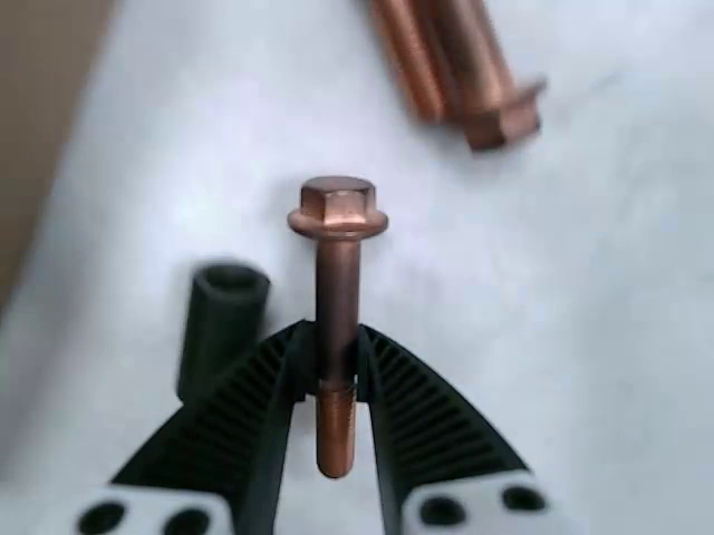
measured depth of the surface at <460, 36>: 4 in
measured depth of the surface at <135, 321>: 5 in
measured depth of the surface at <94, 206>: 5 in
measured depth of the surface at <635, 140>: 4 in
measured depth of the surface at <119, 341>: 5 in
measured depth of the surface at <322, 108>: 4 in
